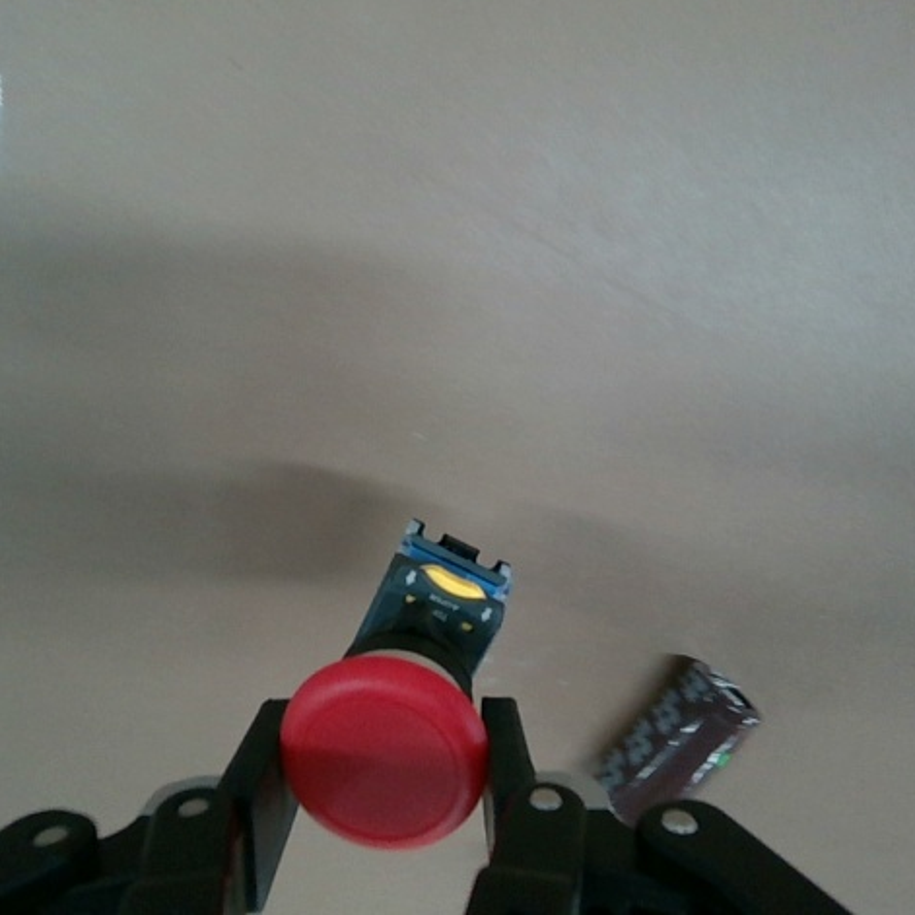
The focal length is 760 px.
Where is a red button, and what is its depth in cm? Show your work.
Location: (381, 739)
Opposite edges: (282, 751), (486, 751)
Size in the image = 486 - 282 = 204 px
Real size ≈ 3.7 cm
Depth = focal length · real size / size in the image = 760 · 3.7 / 204 = 13.8 cm
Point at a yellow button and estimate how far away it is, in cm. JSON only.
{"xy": [451, 583], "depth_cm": 16.9}
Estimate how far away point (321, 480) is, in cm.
26.3
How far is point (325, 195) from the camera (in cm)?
23.8
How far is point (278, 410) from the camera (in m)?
0.256
